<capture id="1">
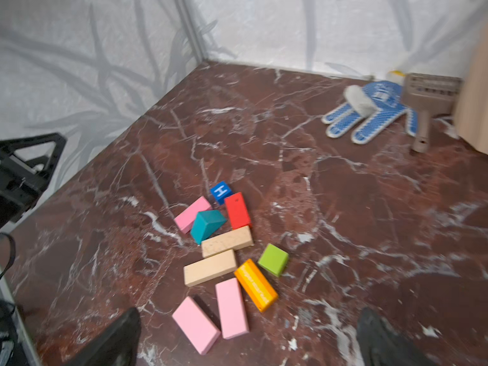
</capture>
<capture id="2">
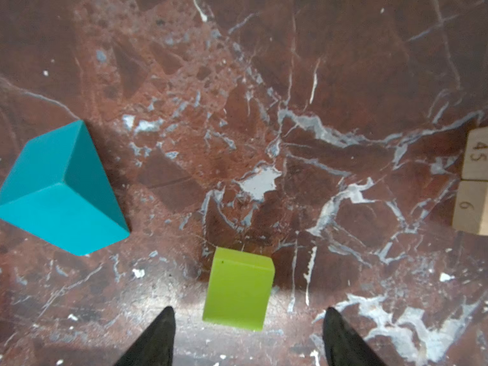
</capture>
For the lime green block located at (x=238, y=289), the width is 3.0 cm.
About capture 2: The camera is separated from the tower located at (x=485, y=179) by 10.7 cm.
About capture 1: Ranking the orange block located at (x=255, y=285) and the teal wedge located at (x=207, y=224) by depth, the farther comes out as the teal wedge.
